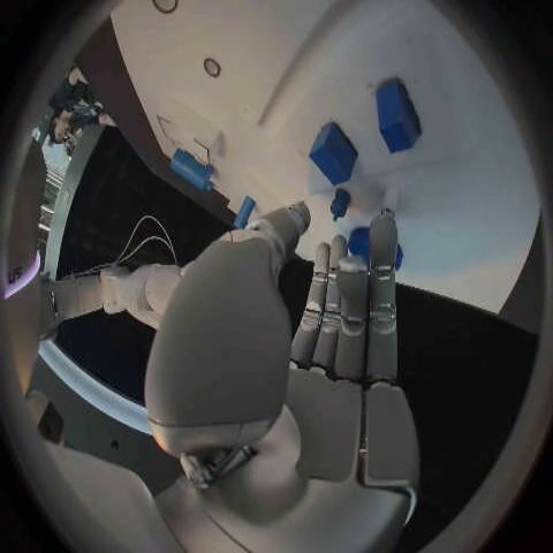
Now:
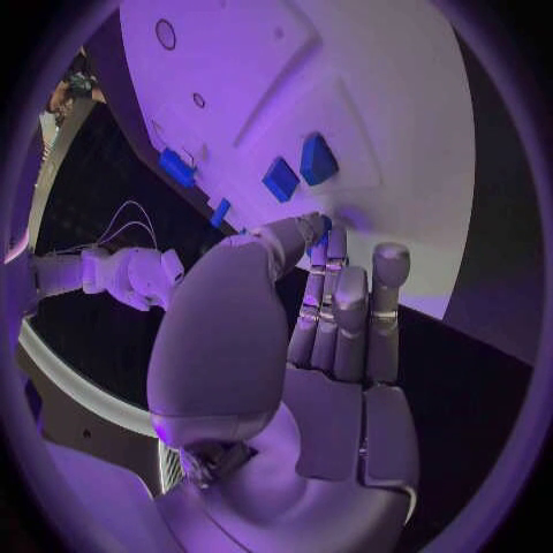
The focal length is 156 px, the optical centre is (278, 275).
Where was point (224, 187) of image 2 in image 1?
[246, 183]
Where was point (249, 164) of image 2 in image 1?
[281, 145]
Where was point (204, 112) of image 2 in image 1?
[220, 82]
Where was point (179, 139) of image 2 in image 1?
[189, 133]
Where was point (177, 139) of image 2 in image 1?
[188, 133]
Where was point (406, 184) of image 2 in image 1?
[491, 158]
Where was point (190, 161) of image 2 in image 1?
[205, 156]
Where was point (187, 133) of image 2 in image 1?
[198, 122]
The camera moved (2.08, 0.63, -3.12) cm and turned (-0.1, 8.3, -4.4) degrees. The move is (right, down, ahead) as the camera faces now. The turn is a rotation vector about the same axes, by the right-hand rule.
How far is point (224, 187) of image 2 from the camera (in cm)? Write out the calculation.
In image 1: (246, 183)
Lens distortion: too large to triangulate
Depth by eye ≈ 20.9 cm
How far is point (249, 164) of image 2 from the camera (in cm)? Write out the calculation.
In image 1: (281, 145)
Lens distortion: too large to triangulate
Depth by eye ≈ 13.0 cm
